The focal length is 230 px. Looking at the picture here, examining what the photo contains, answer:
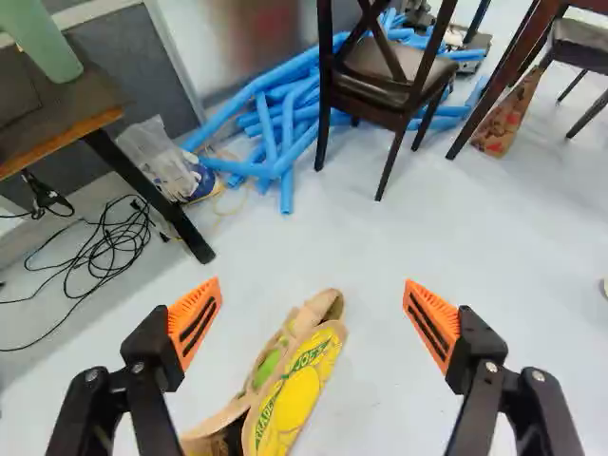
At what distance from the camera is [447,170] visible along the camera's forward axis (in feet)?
4.017

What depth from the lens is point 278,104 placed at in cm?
125.3

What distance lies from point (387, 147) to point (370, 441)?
4.355ft

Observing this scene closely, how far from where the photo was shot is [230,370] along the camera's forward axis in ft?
2.533

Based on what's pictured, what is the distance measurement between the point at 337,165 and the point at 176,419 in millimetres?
1243

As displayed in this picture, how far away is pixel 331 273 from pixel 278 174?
19.74 inches

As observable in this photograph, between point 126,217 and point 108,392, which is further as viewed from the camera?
point 126,217

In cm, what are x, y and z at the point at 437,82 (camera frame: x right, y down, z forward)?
(47.4, -59.0, 85.0)

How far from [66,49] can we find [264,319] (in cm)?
88.0

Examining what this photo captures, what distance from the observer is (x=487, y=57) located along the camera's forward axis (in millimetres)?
1800

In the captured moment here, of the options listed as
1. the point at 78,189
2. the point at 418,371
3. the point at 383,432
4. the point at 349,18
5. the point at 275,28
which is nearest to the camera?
the point at 383,432

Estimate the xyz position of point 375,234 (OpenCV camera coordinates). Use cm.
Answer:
(28.6, -1.4, 103.0)

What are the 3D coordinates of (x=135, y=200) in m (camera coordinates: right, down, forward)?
(-0.882, -0.181, 1.115)

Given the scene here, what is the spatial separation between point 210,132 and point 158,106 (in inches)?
9.46

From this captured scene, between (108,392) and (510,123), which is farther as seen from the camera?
(510,123)

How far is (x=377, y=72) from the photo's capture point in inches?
28.32

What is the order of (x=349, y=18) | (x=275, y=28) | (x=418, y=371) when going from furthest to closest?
(x=349, y=18)
(x=275, y=28)
(x=418, y=371)

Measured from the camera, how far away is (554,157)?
50.44 inches

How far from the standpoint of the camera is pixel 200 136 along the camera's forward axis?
1137 millimetres

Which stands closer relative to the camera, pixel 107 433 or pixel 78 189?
pixel 107 433

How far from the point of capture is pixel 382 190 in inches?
42.09

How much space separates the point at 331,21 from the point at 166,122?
2.731ft

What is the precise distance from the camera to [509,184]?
1.178 m
